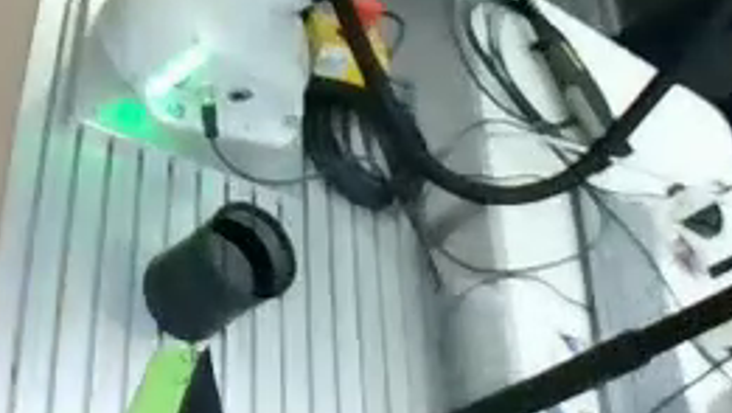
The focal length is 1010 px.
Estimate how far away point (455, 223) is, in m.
0.93
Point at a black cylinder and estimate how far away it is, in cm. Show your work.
Pixel: (217, 273)
Endpoints: (154, 316), (282, 230)
Apparent span = sqrt((282 - 154)^2 + (316 - 230)^2) = 154 px
Real span: about 10.6 cm
Distance from the camera = focal length * real span / apparent span = 1010 * 10.6 / 154 = 69.5 cm
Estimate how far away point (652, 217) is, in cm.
109.6
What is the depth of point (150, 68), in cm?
73.3
